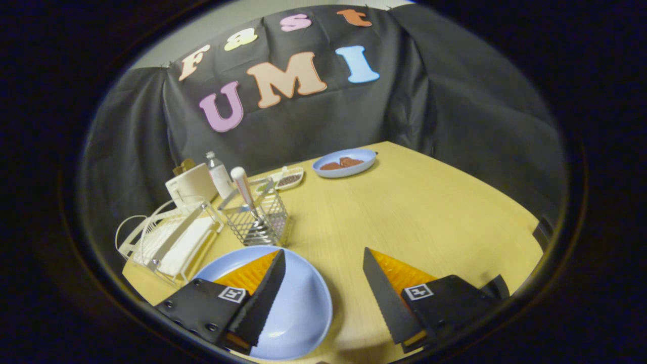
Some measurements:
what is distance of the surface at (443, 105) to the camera 60.5 cm from the camera.
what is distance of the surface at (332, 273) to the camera 17.7 cm from the camera.
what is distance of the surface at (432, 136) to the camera 73.5 cm from the camera.
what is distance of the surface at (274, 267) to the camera 11.5 cm from the camera.
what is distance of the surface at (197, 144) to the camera 75.0 cm from the camera.
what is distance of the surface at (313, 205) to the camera 34.8 cm from the camera.
